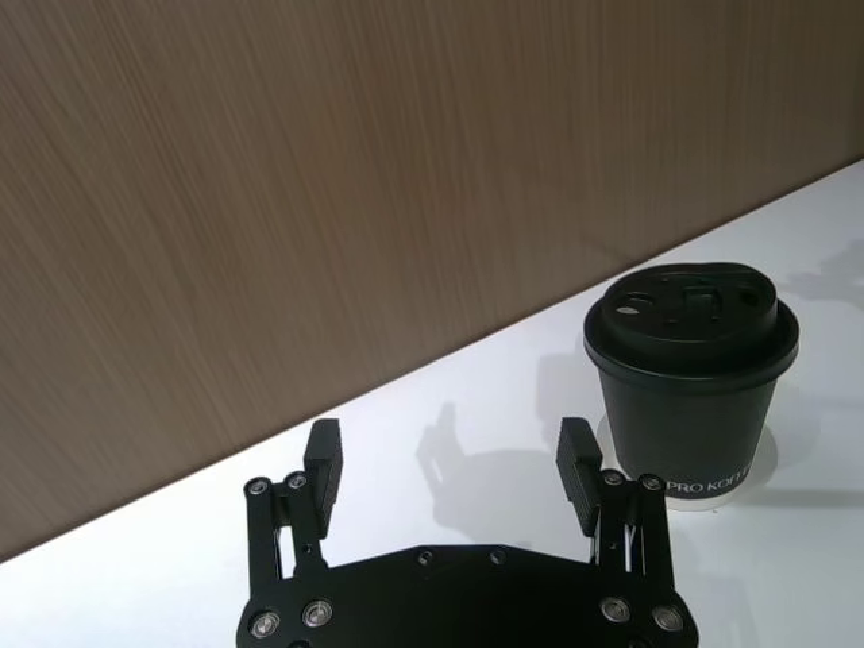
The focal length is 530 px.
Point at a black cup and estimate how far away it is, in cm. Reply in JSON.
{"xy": [691, 343], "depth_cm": 20.1}
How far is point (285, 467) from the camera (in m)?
0.36
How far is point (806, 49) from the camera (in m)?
0.50
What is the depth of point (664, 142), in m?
0.47
